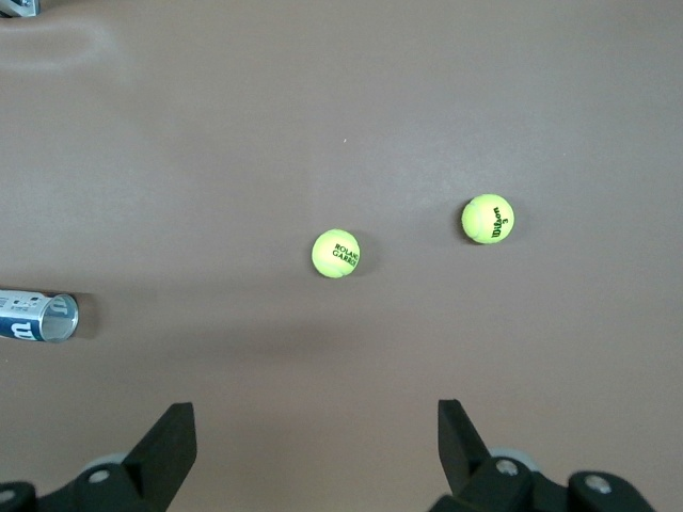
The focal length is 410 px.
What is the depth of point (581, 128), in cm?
57.7
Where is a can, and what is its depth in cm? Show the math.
Location: (32, 315)
Edge pixels: (36, 341), (40, 293)
Size in the image = √((40 - 36)² + (341 - 293)²) = 48 px
True size ≈ 7.4 cm
Distance from the camera = focal length × true size / size in the image = 410 × 7.4 / 48 = 63.2 cm
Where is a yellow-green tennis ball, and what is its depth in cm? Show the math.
Location: (335, 255)
Edge pixels: (335, 229), (335, 277)
Size in the image = 277 - 229 = 48 px
True size ≈ 6.7 cm
Distance from the camera = focal length × true size / size in the image = 410 × 6.7 / 48 = 57.2 cm
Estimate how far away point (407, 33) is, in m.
0.585
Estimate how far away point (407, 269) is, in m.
0.618
